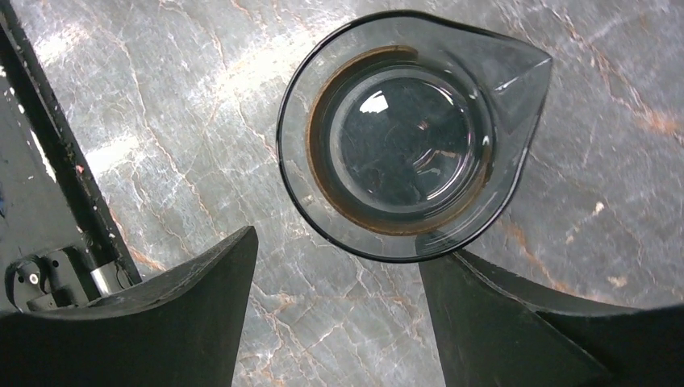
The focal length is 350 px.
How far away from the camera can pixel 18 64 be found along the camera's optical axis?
277 millimetres

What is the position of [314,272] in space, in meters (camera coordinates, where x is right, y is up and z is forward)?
(-0.018, -0.056, 0.250)

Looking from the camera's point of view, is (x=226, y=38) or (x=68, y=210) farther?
(x=68, y=210)

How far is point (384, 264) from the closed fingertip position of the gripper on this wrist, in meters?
0.100

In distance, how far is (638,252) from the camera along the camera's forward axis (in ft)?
0.682

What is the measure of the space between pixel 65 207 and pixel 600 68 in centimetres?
39.4

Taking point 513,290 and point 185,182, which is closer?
point 513,290

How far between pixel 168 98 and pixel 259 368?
216 mm

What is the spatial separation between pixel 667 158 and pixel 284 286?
253mm

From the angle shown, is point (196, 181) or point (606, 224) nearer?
point (606, 224)

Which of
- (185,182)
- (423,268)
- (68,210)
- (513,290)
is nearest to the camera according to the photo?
(513,290)

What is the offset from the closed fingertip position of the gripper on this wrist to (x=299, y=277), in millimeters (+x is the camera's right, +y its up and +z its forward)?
(-28, -43, 103)

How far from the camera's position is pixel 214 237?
10.28 inches

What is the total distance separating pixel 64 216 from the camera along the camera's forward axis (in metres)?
0.284

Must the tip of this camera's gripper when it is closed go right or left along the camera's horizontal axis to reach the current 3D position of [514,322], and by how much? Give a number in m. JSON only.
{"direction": "right", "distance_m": 0.036}

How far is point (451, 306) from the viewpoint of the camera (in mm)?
106

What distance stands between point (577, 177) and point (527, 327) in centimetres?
18.5

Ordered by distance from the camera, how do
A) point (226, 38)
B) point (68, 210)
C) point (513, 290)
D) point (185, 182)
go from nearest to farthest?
point (513, 290), point (226, 38), point (185, 182), point (68, 210)

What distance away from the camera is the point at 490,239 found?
0.733 feet

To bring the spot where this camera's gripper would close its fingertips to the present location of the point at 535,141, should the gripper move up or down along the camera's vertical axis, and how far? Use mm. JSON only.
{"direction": "up", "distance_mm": 50}

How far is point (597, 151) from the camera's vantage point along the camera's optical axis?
20.5cm

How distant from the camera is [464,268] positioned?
97 millimetres

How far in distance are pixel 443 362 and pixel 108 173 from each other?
277 mm

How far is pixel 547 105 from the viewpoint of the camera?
206mm

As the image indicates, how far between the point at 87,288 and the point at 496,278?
0.321m

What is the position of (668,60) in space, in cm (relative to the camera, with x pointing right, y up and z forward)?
(18.2, 7.5, 19.2)

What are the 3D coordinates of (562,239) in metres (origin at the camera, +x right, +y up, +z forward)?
(0.138, -0.028, 0.215)
